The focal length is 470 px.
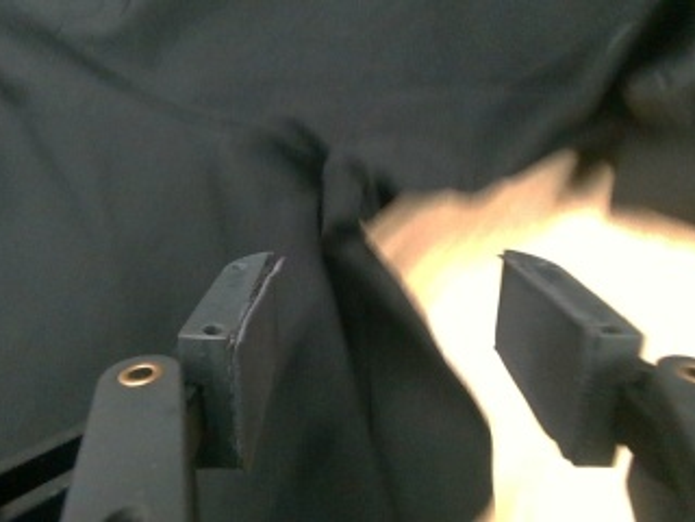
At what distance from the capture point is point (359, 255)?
0.464 ft

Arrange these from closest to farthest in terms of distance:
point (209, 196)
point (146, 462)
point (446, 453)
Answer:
point (146, 462) → point (446, 453) → point (209, 196)

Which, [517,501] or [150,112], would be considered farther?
[150,112]

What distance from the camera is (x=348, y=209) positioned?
0.150m

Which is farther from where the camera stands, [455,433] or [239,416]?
[455,433]

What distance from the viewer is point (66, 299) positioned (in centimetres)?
15.7

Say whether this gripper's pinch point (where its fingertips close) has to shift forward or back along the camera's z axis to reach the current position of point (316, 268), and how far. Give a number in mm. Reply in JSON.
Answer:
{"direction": "forward", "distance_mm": 38}

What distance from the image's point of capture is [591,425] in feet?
0.233

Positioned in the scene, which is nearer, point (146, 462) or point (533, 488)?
point (146, 462)

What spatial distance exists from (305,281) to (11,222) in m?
0.113

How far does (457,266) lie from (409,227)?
0.022 meters

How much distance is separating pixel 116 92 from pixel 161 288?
0.090 m

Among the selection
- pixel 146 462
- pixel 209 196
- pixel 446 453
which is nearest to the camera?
pixel 146 462

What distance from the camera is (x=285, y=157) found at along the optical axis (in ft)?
0.580

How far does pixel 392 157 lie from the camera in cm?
16.5

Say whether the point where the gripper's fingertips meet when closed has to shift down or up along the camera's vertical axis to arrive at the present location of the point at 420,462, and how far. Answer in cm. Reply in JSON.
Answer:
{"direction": "down", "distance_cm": 4.4}

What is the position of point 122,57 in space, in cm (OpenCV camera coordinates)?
(-9.5, -8.6, 19.6)

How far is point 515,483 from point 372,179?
0.103 meters

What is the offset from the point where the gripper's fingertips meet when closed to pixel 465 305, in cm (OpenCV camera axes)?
(3.2, 0.9, 4.9)

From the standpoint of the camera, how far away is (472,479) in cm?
13.2

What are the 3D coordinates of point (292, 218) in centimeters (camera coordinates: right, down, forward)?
(-1.9, -1.5, 16.4)

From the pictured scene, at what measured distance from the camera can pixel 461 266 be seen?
0.542ft

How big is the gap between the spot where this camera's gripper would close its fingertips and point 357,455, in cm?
4.3

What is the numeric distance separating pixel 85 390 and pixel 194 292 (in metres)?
0.045

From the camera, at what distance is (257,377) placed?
0.262 ft

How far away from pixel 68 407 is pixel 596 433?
147 mm

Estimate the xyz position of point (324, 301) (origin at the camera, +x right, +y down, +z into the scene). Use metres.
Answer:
(-0.007, 0.012, 0.143)
